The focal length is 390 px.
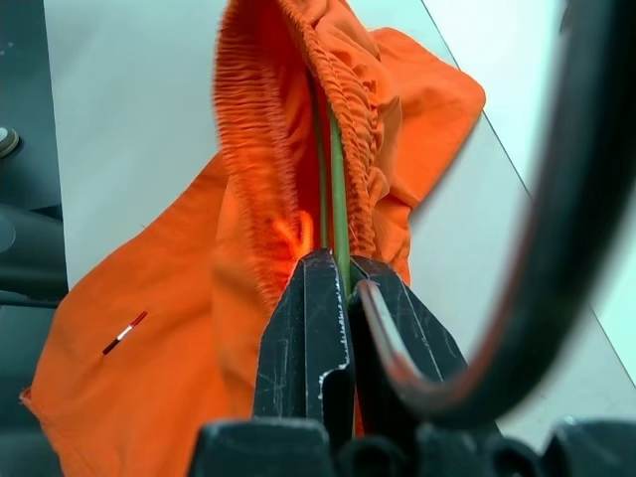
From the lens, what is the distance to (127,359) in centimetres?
24.5

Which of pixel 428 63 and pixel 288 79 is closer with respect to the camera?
pixel 288 79

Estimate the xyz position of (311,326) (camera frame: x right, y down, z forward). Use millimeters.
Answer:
(0, 15, 64)

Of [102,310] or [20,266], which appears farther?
[20,266]

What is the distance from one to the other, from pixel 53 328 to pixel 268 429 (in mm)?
279

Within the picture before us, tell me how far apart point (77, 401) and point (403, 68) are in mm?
344

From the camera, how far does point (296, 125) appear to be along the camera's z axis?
14.2cm

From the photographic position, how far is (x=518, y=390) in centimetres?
6.1

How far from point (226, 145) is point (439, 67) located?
260mm

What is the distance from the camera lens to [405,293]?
2.87 inches

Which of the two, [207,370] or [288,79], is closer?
[288,79]

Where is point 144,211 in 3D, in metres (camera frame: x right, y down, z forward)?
(-0.135, -0.021, 0.315)

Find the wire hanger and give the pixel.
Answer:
(337, 189)

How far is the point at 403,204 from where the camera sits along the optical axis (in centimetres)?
27.3

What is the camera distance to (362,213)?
107mm

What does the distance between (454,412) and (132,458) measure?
9.11 inches

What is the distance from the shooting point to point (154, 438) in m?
0.225

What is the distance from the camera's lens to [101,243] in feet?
0.987
